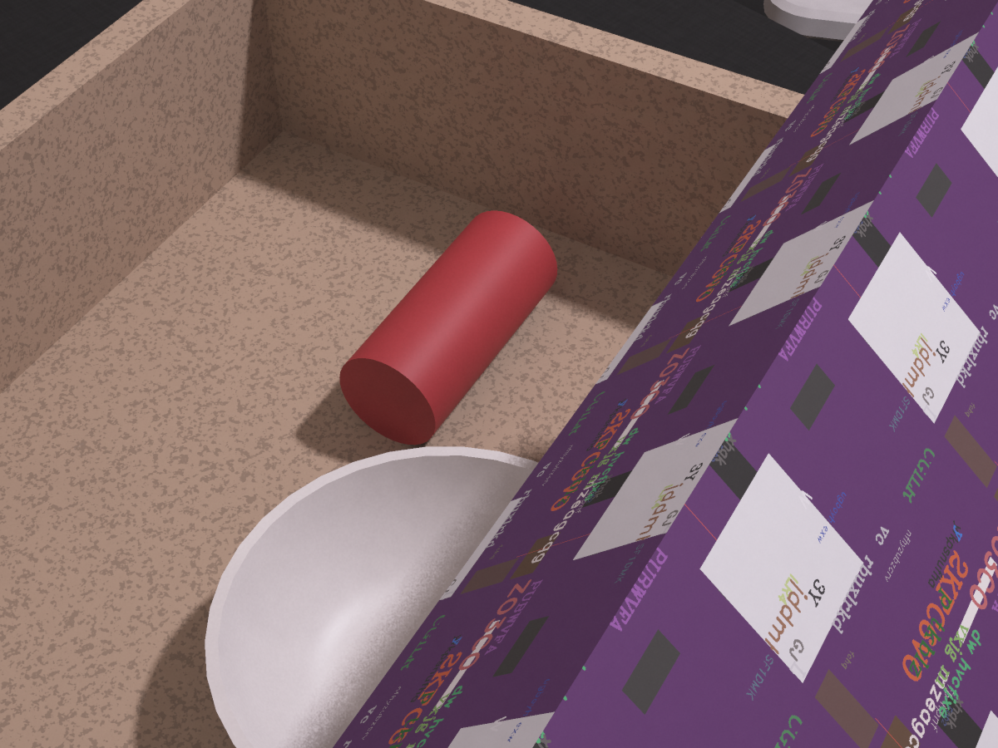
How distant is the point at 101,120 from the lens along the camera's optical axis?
1.447 ft

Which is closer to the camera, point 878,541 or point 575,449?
point 878,541

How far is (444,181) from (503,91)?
5.0 centimetres

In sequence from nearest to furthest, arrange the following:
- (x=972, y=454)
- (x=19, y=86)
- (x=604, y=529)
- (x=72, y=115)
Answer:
(x=604, y=529) → (x=972, y=454) → (x=72, y=115) → (x=19, y=86)

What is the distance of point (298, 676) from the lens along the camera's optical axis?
0.371 m

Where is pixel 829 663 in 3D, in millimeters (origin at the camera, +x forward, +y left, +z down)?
(202, -43, 38)

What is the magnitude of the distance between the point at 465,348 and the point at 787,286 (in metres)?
0.198

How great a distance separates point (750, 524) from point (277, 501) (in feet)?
0.779

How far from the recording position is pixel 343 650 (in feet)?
1.250

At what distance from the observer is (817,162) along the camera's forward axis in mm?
273

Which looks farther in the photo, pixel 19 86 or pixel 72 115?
pixel 19 86

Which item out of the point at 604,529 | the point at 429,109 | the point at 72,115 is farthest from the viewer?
the point at 429,109

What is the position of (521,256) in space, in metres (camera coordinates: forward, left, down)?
(0.444, -0.007, -0.034)

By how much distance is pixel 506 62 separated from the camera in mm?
456

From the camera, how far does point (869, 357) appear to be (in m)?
0.224

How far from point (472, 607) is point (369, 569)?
6.87 inches

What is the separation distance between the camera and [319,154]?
20.52 inches

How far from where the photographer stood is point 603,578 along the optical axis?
195 mm

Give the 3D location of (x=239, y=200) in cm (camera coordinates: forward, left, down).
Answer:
(50.5, 8.5, -5.7)

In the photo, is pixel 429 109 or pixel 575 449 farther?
pixel 429 109

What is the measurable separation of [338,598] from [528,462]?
5.9 cm

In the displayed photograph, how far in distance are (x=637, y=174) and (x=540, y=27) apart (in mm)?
52

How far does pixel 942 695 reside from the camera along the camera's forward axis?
213 mm
